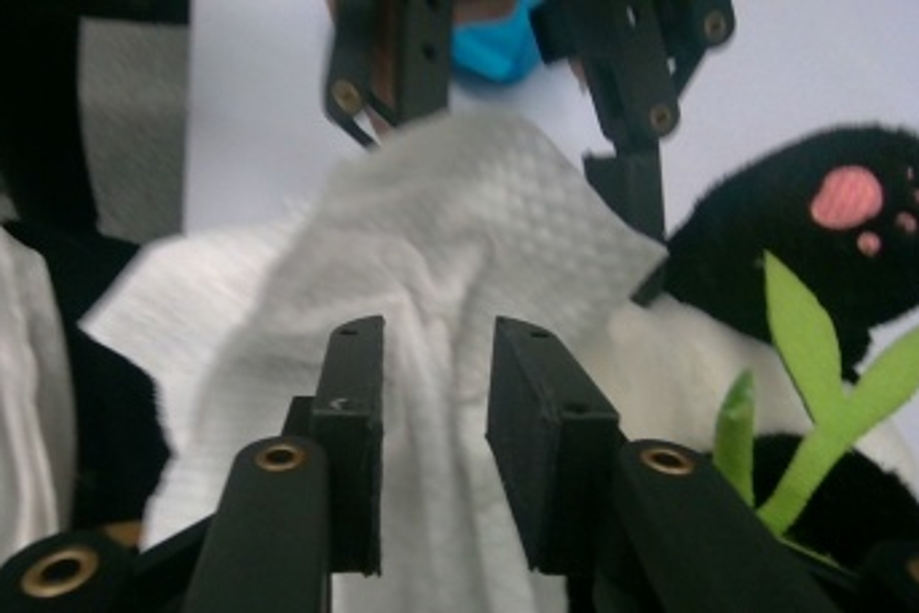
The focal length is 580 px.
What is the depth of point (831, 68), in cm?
35.8
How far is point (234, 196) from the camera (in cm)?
29.4
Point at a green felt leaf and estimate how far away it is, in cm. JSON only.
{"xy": [799, 322], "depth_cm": 11.0}
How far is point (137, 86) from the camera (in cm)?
144.2
